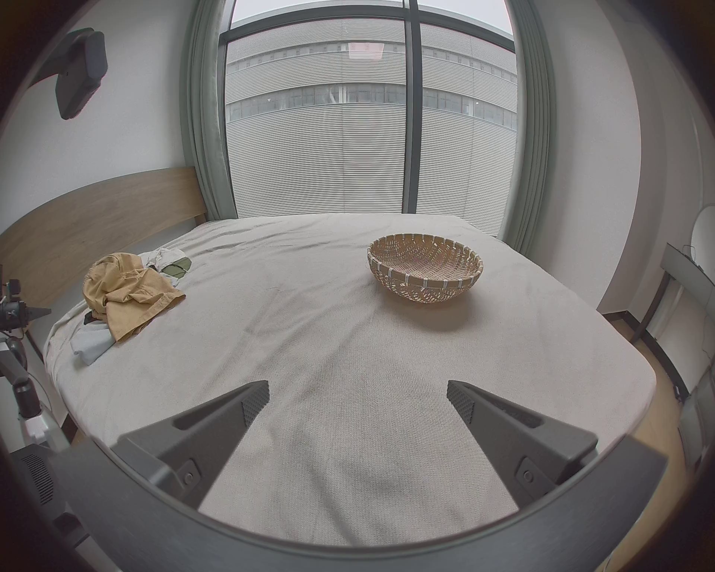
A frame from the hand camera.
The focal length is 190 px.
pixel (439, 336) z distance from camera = 31.6 cm
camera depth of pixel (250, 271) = 54.6 cm
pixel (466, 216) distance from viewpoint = 136.9 cm
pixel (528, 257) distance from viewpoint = 132.7 cm
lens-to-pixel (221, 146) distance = 103.2 cm
